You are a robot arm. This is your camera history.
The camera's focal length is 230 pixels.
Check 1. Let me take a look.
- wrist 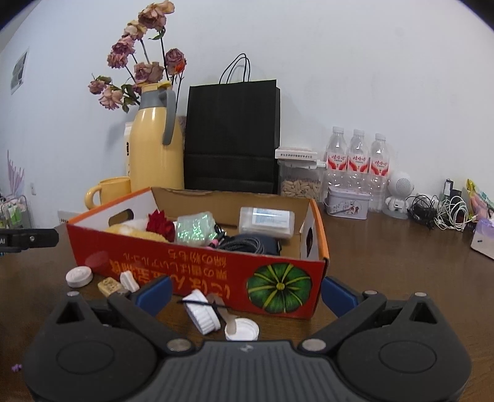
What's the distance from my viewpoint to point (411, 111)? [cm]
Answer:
50 centimetres
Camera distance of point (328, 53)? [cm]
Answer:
51 centimetres
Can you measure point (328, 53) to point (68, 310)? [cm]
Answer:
76 centimetres
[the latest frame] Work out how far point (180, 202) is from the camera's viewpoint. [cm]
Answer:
45 centimetres
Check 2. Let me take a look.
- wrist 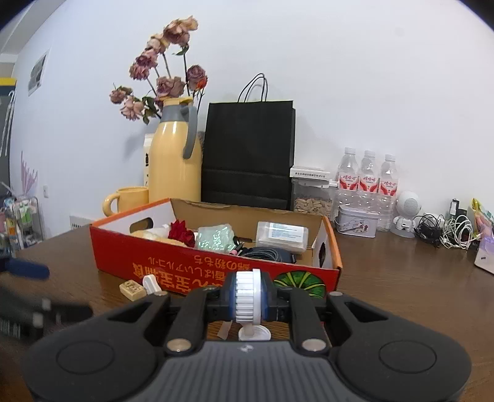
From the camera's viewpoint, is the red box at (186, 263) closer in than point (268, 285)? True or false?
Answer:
False
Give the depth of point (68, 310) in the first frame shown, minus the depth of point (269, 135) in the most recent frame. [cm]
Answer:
-51 centimetres
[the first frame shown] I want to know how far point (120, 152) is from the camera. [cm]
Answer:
79 centimetres
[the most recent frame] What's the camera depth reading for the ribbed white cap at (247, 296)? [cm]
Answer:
10 centimetres
